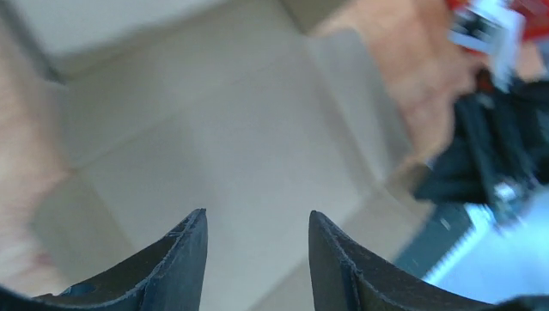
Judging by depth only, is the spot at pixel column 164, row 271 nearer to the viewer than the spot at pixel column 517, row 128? Yep.
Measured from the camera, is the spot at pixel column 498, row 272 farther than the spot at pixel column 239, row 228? Yep.
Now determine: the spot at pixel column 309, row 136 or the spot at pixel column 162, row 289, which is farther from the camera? The spot at pixel column 309, row 136.
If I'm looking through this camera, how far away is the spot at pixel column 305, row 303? ~35.4cm.
